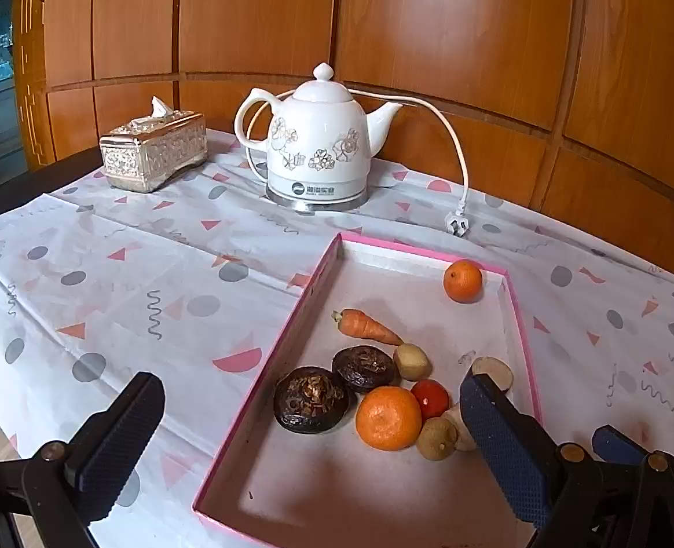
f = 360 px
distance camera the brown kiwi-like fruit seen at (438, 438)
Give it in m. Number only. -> 0.19
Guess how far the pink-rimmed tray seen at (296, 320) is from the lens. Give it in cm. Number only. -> 27
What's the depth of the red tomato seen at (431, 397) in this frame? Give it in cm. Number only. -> 21
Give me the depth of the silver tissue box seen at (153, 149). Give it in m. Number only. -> 0.47
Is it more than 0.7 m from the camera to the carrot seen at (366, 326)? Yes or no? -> No.
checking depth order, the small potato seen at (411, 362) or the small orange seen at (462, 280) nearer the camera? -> small potato
